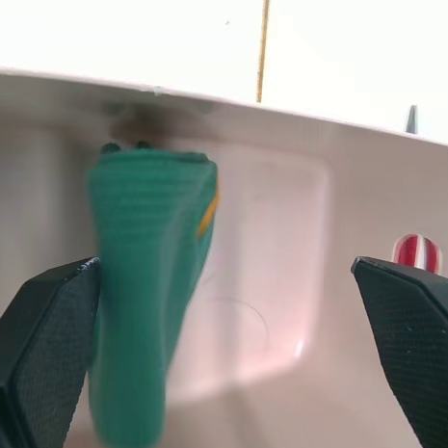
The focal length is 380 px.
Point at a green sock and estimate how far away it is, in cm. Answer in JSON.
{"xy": [146, 289], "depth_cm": 10.4}
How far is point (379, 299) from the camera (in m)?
0.091
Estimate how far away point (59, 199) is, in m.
0.170
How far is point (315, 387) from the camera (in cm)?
23.6
